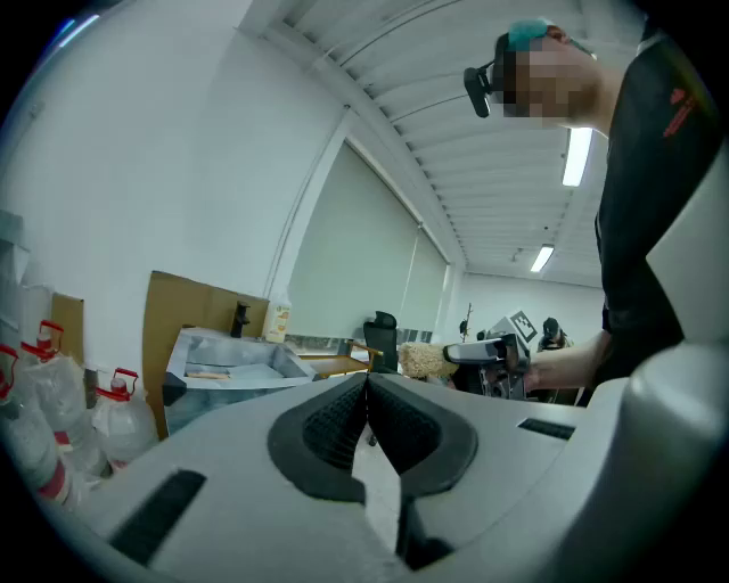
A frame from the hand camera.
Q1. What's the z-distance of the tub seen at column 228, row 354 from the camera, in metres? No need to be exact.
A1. Around 0.62 metres.

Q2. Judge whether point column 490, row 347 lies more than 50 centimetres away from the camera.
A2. no

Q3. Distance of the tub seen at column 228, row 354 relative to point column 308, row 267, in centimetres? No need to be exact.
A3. approx 83 centimetres

